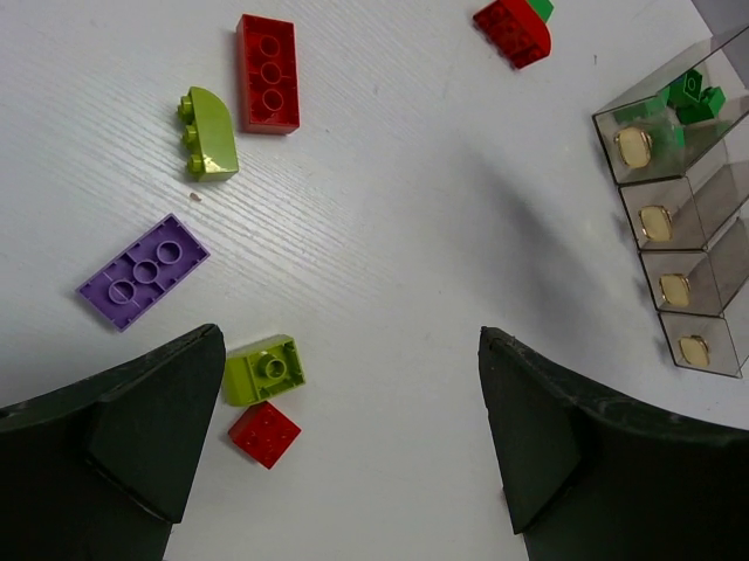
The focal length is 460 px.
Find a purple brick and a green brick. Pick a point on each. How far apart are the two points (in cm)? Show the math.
Purple brick: pixel (162, 257), depth ≈ 25.5 cm
Green brick: pixel (261, 371), depth ≈ 28.9 cm
Difference in the image plane ≈ 8.4 cm
Depth difference = 28.9 - 25.5 = 3.4 cm
Total distance = √(difference in the image plane² + depth difference²) = √(8.4² + 3.4²) = 9.1 cm
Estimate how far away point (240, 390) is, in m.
0.279
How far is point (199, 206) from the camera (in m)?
0.281
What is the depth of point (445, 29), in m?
0.362
